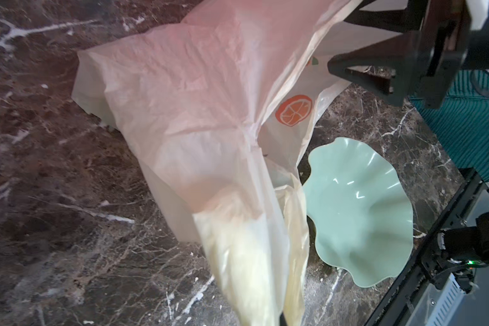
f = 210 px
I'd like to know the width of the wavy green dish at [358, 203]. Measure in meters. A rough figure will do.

My estimate is 0.18 meters.

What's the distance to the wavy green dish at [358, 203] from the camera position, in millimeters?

Its depth is about 415 millimeters.

